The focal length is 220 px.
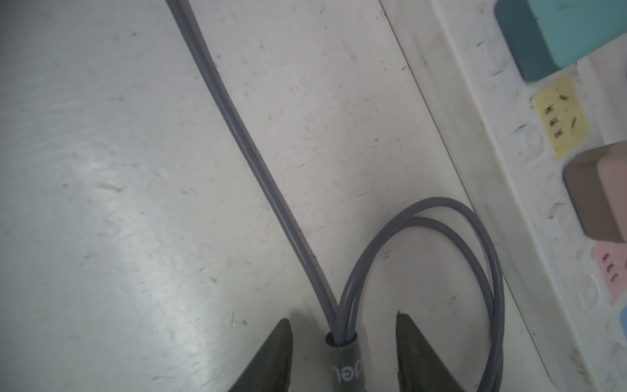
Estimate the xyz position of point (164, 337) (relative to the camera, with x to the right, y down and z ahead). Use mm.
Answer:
(-65, 50, 87)

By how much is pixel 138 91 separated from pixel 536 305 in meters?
0.224

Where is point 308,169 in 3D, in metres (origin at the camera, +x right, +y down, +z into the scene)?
(-0.010, -0.016, 0.110)

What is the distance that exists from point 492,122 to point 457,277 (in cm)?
8.2

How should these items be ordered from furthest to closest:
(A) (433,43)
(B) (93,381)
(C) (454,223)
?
1. (C) (454,223)
2. (A) (433,43)
3. (B) (93,381)

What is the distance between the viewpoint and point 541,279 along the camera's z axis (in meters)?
0.116

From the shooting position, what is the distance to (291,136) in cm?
10.8

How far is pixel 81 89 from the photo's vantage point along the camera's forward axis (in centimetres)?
8.4

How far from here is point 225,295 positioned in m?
0.095

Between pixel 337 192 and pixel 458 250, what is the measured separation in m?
0.082

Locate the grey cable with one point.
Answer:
(234,115)

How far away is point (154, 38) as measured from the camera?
0.092m

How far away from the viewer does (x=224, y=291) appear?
0.094 meters

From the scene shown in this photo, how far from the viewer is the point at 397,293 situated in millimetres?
118

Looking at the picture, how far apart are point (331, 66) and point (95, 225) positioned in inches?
4.84

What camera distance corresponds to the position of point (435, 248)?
12.8 centimetres

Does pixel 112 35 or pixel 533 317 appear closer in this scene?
pixel 112 35
